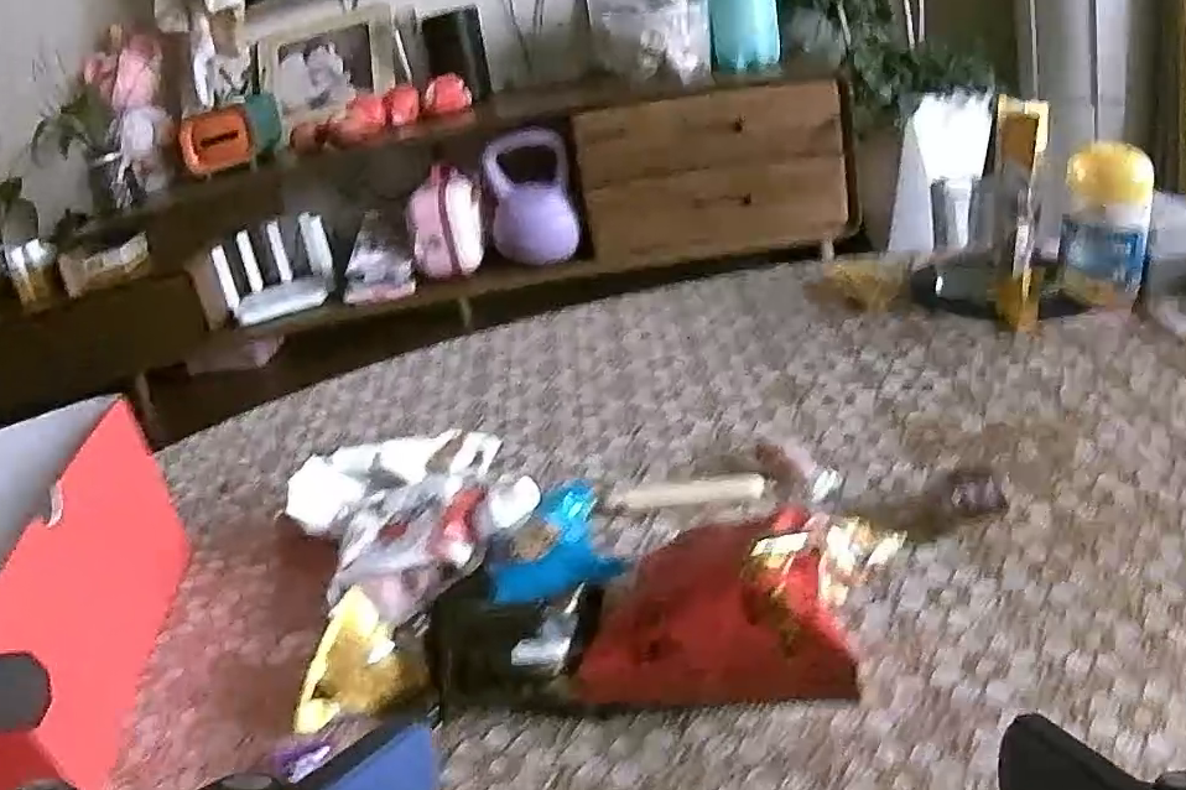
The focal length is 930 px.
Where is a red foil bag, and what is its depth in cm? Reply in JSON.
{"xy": [732, 614], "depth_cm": 33.1}
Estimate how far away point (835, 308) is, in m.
0.654
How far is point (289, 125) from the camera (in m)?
1.750
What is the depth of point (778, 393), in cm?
56.2
